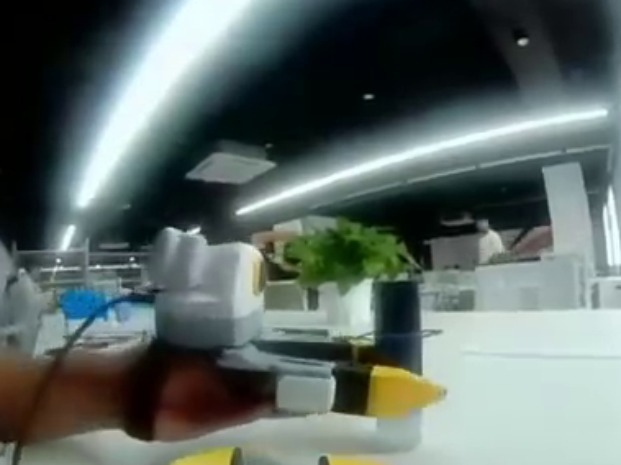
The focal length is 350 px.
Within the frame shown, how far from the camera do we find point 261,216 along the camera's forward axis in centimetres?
541.6

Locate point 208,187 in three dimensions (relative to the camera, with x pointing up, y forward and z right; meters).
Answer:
(0.691, 4.937, -1.479)

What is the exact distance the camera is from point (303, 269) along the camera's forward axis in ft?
3.334

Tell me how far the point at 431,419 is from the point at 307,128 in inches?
145.43

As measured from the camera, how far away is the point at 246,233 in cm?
542.7

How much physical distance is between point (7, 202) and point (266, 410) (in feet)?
18.667

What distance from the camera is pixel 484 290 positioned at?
1302mm

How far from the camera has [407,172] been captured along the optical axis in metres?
4.651

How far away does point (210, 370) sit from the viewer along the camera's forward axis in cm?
18.9

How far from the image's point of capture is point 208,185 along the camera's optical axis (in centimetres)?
491.9

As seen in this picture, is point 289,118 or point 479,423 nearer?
point 479,423

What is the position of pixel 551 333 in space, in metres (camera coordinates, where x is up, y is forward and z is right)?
(-0.178, 0.548, 0.484)

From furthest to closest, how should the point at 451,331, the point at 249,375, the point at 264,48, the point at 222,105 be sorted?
the point at 222,105 > the point at 264,48 > the point at 451,331 > the point at 249,375

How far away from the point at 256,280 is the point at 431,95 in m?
3.456

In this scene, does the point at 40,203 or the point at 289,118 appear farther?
the point at 40,203

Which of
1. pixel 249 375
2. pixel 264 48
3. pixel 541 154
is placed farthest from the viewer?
pixel 541 154

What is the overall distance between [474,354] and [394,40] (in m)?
2.620

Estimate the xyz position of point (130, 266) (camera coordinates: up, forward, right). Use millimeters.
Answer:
(-440, 4751, -2733)

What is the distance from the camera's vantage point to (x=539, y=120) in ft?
10.226

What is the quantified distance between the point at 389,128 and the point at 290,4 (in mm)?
2034

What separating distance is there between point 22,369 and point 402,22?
279.6 cm

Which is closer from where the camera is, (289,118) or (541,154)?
(289,118)

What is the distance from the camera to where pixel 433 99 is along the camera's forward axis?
317.3 centimetres
